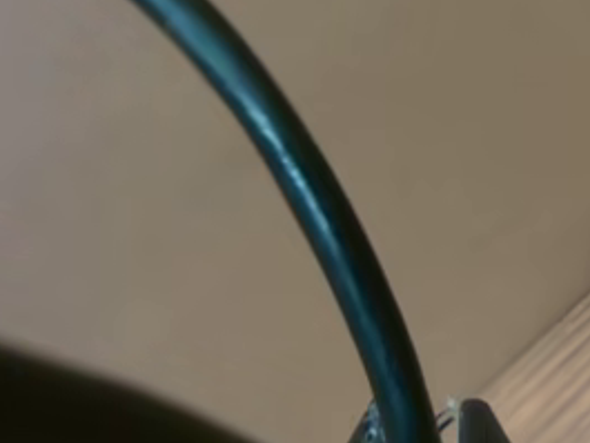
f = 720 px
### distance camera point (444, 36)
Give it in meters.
about 0.301 m

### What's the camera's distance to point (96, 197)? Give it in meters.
about 0.309 m

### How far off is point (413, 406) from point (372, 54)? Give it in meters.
about 0.243 m

